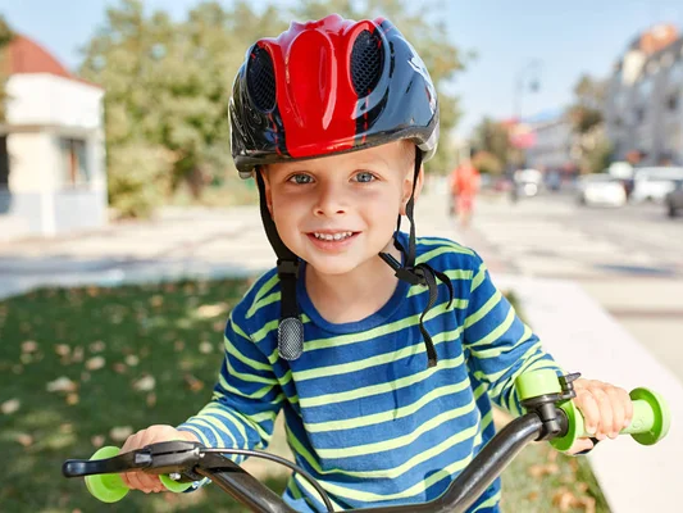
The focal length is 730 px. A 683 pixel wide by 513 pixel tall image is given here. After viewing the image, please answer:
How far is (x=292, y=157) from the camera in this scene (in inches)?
59.8

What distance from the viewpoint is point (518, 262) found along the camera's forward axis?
42.6 feet

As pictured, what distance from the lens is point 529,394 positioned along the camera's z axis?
1421 millimetres

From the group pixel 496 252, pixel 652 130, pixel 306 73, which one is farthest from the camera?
pixel 652 130

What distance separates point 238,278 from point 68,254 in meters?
6.00

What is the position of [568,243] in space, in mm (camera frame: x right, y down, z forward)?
(5195, -308, 16627)

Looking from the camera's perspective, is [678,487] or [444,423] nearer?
[444,423]

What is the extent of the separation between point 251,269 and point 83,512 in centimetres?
819

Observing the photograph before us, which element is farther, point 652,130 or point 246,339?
point 652,130

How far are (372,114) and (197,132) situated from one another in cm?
3123

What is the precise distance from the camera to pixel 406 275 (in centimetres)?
164

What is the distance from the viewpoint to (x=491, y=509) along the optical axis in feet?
5.97

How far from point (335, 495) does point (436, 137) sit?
901 millimetres

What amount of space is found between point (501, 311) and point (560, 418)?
0.37 m

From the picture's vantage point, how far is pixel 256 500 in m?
1.30

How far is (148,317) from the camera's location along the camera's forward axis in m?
7.86

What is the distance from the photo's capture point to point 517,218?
25.5 meters

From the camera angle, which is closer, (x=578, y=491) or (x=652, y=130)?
(x=578, y=491)

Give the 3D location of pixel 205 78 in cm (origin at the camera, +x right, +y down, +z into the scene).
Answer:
(-582, -760, 3132)

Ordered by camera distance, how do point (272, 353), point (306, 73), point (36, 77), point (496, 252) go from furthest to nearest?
1. point (36, 77)
2. point (496, 252)
3. point (272, 353)
4. point (306, 73)

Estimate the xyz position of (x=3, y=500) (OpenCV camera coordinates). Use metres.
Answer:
(-1.69, 1.22, 3.66)

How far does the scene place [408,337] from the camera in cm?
174

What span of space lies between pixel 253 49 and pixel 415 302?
2.30 feet
